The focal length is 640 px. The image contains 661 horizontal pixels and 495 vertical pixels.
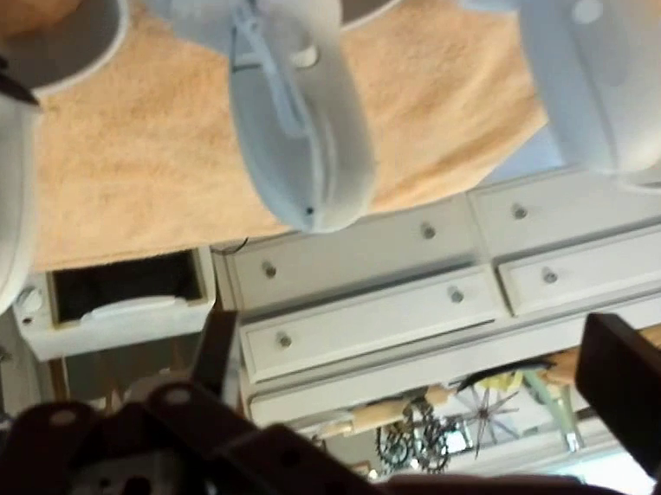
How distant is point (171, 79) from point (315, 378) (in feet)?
4.29

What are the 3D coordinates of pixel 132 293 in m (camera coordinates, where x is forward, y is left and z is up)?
(1.116, 0.354, -0.083)

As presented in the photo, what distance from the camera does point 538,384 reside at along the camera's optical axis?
1.78m

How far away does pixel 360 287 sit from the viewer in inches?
60.47

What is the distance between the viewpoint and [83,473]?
0.10 m

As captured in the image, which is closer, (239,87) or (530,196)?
(239,87)

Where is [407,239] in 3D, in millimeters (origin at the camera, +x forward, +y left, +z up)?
(1557, -185, 20)

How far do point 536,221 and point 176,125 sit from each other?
1.42 metres

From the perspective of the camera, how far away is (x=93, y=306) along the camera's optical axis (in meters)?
1.10

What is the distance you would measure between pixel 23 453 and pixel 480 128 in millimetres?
403

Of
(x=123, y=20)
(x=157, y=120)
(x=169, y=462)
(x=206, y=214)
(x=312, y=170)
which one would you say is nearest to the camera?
(x=169, y=462)

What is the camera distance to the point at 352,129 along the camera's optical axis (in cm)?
18.5

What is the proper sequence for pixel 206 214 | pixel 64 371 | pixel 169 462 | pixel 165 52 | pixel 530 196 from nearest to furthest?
pixel 169 462, pixel 165 52, pixel 206 214, pixel 64 371, pixel 530 196

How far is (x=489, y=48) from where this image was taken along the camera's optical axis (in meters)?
0.36

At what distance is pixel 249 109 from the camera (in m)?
0.19

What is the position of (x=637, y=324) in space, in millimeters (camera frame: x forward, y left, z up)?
(1640, -763, -193)

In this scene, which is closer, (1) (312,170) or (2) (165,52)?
(1) (312,170)

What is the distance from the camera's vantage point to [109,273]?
111.8 cm

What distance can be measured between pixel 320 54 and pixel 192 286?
1006mm

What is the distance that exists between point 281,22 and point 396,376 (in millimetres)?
1437

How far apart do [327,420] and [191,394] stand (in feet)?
4.94

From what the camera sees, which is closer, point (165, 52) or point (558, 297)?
point (165, 52)

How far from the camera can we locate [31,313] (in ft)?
3.56
